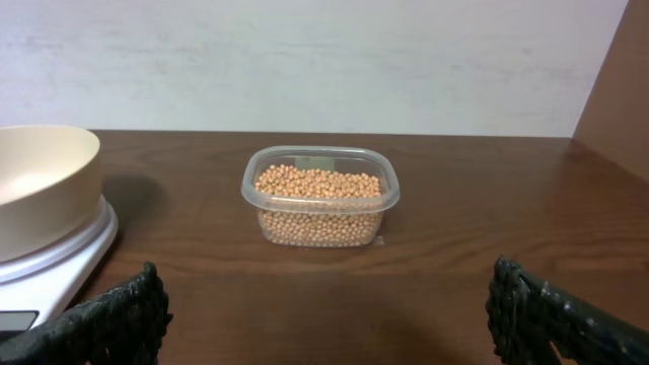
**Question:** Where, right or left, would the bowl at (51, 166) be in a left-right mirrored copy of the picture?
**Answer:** right

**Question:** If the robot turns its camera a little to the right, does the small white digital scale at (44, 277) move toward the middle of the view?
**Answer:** no

